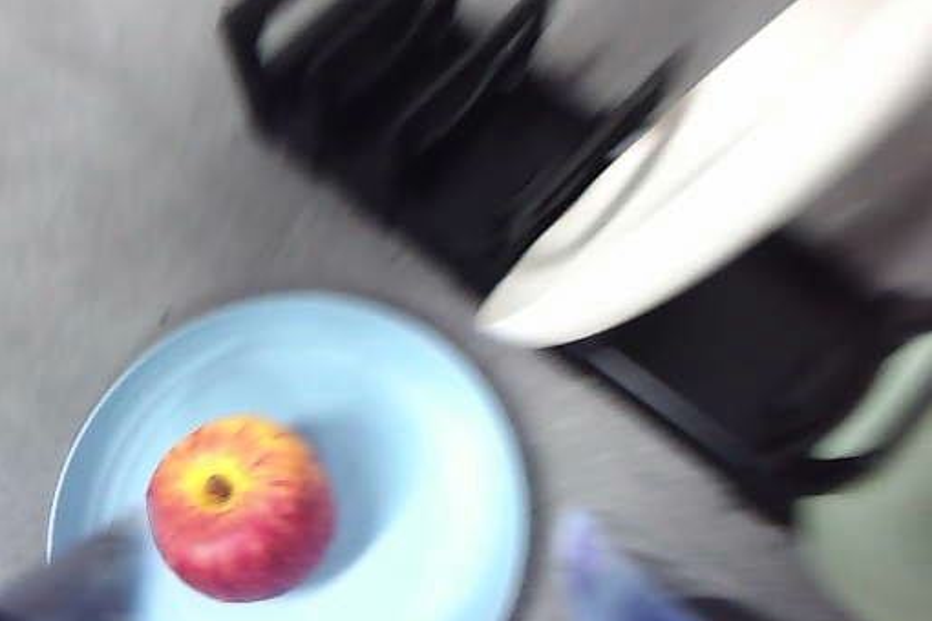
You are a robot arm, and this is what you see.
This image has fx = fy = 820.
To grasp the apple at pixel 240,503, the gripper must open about 6.7 cm.
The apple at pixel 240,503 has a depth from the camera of 30.4 cm.
